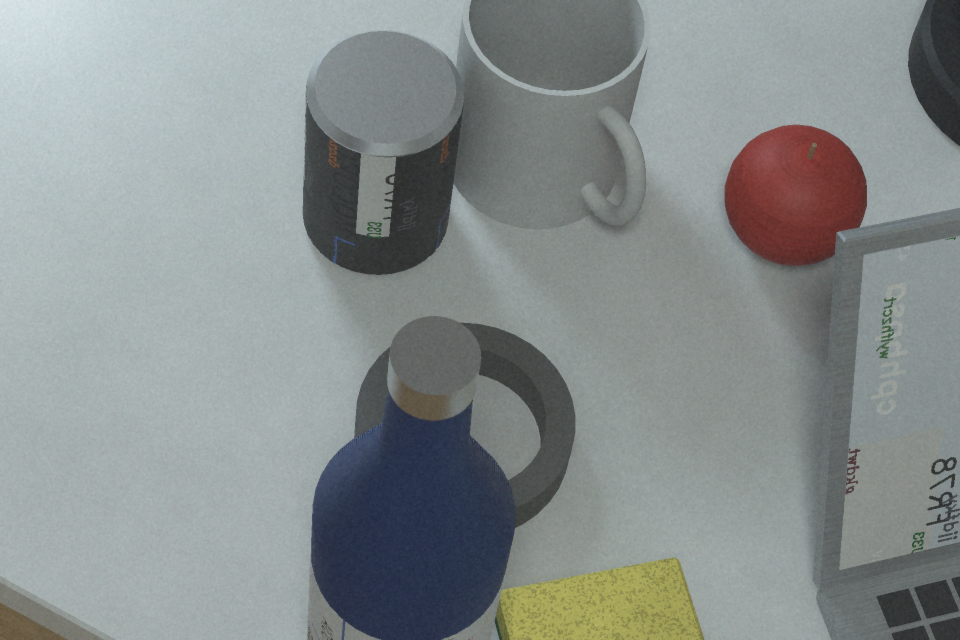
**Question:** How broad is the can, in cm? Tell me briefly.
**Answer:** It's about 7.2 cm across.

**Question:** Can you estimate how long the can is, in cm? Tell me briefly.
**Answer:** Roughly 12.5 cm at its longest.

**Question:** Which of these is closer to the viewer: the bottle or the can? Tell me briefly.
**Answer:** Should be the bottle.

